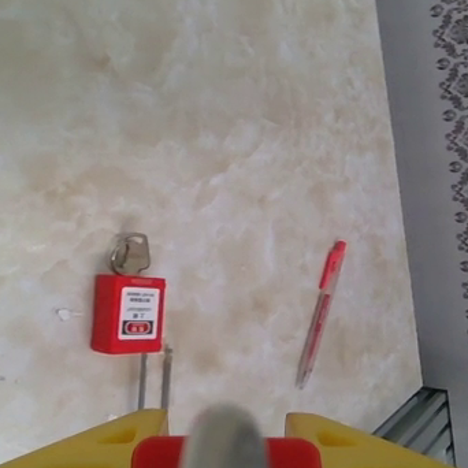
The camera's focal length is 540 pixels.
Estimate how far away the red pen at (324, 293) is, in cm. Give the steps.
Actual span: about 14.2 cm
Edge pixels: (299, 388), (339, 241)
Span in pixels = sqrt((339 - 299)^2 + (388 - 241)^2) = 152 px
Depth = focal length * actual span / span in pixels = 540 * 14.2 / 152 = 50.4 cm
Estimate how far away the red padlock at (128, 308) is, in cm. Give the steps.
Actual span: about 7.3 cm
Edge pixels: (126, 353), (132, 234)
Span in pixels = sqrt((132 - 126)^2 + (353 - 234)^2) = 119 px
Depth = focal length * actual span / span in pixels = 540 * 7.3 / 119 = 33.1 cm
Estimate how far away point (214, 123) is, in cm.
39.9
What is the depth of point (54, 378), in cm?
29.8
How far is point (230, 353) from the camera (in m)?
0.402
